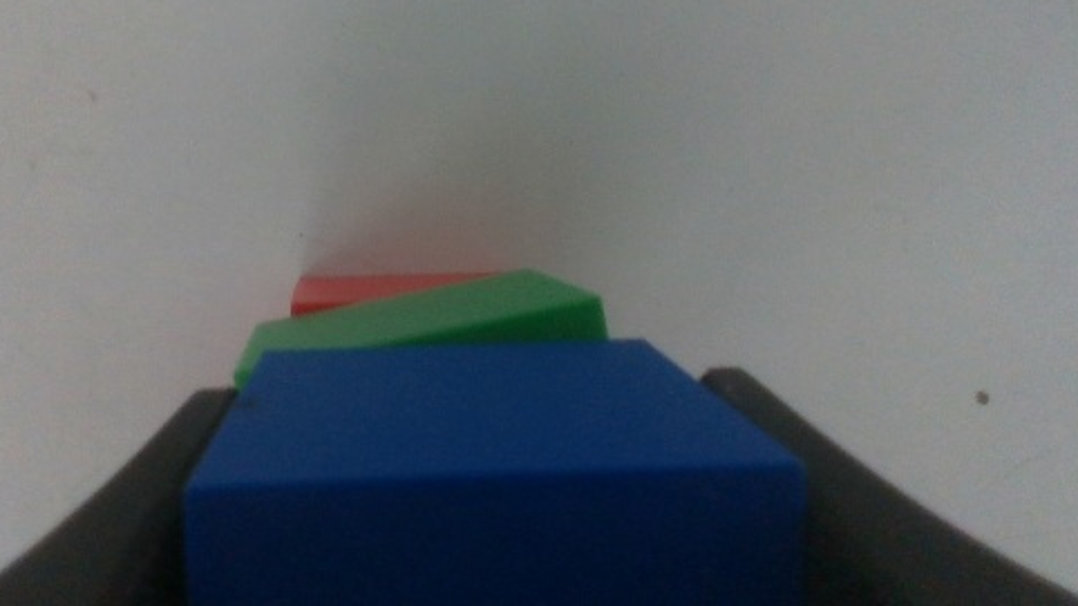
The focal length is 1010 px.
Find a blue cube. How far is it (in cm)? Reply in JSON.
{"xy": [511, 472], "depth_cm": 9.6}
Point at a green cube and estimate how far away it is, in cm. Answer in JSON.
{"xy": [522, 305], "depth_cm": 21.4}
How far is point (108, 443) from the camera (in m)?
0.220
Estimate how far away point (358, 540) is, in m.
0.093
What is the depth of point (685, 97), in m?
0.235
